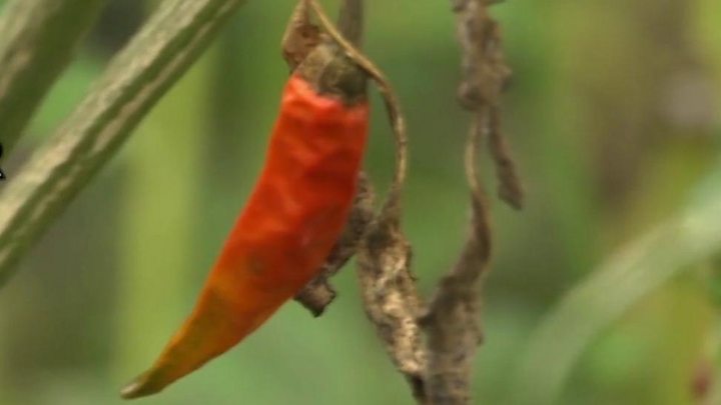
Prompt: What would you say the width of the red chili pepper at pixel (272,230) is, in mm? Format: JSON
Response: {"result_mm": 13}

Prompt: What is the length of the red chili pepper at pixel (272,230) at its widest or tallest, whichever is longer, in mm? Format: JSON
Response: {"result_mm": 50}

